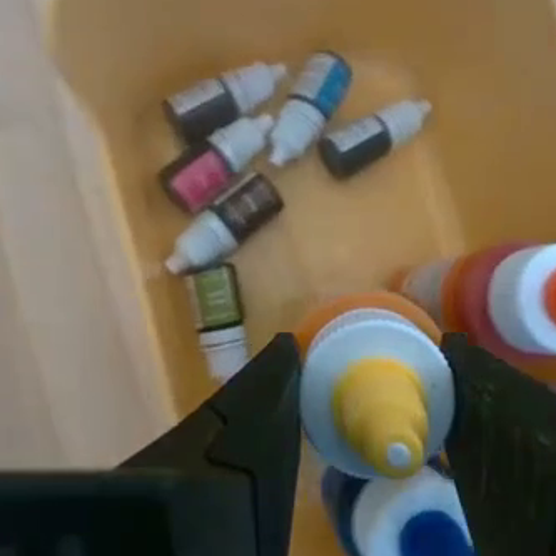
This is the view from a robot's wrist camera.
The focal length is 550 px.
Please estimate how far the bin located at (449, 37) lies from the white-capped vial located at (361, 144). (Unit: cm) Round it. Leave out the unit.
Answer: 5
